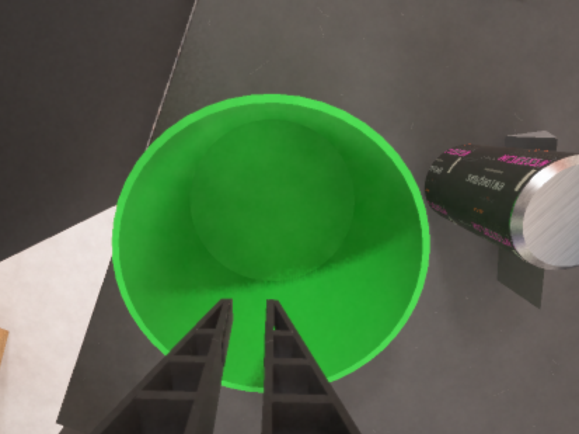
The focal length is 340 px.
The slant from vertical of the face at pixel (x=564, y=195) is 90°.
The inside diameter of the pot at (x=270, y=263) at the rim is 16 centimeters.
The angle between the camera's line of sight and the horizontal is 75°.
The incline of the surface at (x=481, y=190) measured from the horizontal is 90°.
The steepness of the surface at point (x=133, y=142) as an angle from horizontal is 90°.
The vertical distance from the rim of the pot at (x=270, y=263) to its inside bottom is 14 centimeters.
